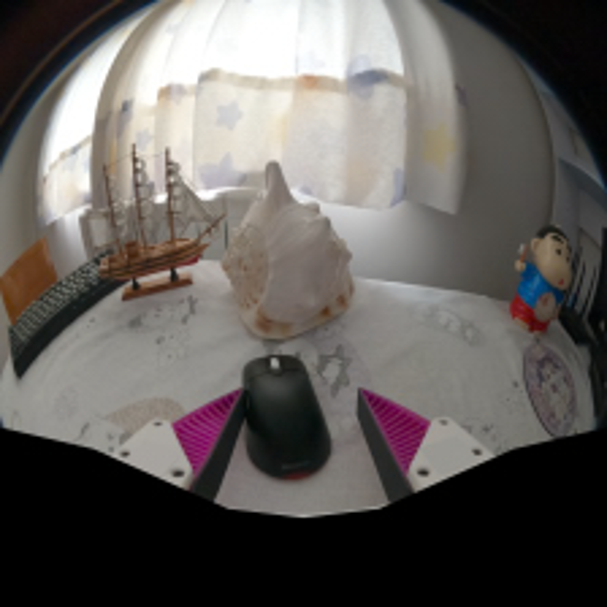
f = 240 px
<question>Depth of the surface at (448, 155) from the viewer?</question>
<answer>~14.9 in.</answer>
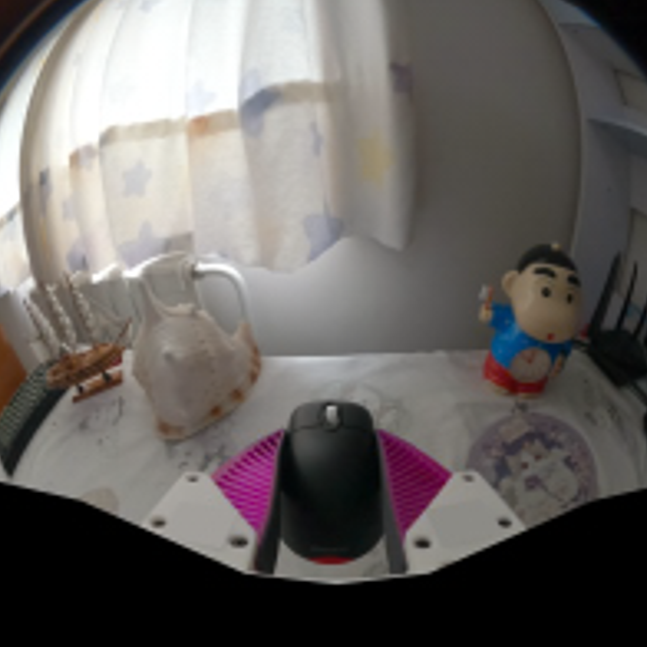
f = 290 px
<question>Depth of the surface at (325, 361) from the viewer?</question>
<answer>~18.3 in.</answer>
